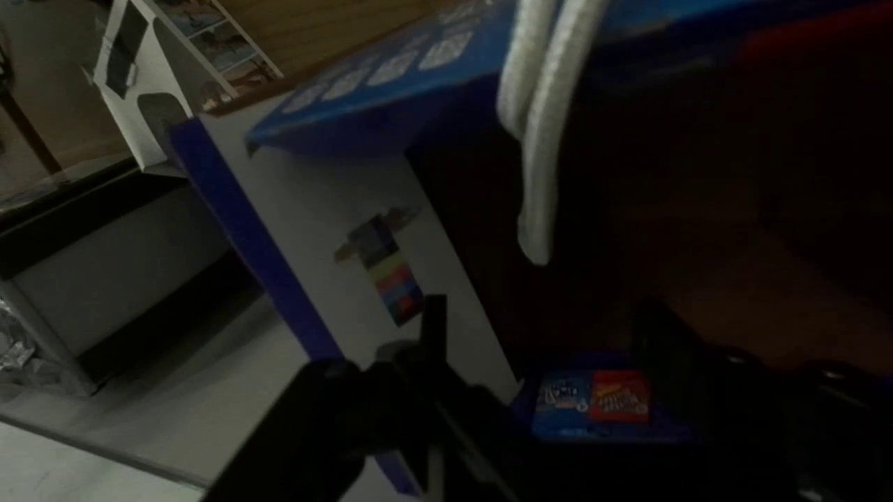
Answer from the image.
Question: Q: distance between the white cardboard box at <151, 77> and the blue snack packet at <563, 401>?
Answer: 0.379 m

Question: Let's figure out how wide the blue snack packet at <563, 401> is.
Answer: 0.022 m

